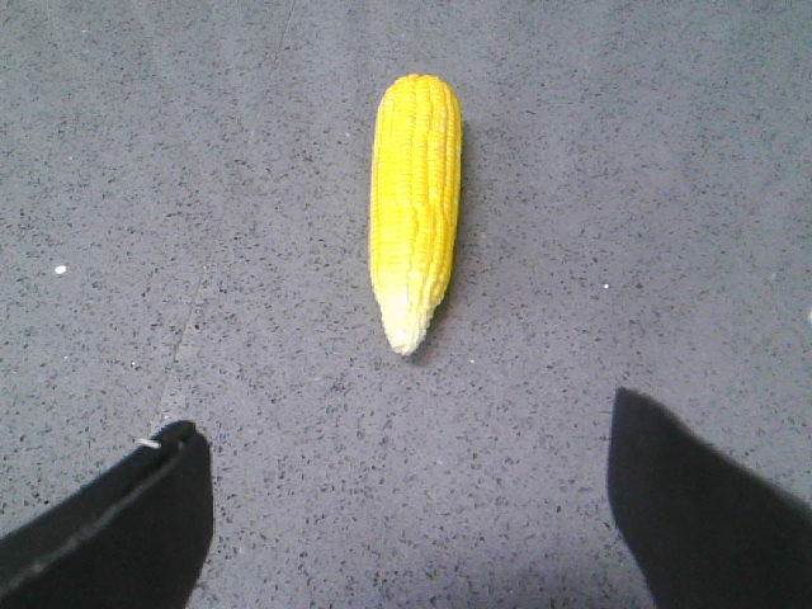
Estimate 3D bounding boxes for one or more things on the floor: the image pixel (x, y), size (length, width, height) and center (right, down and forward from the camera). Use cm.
yellow corn cob: [416, 164]; [17.0, 4.8, 4.7]; [0.3, -4.9, 33.9] cm

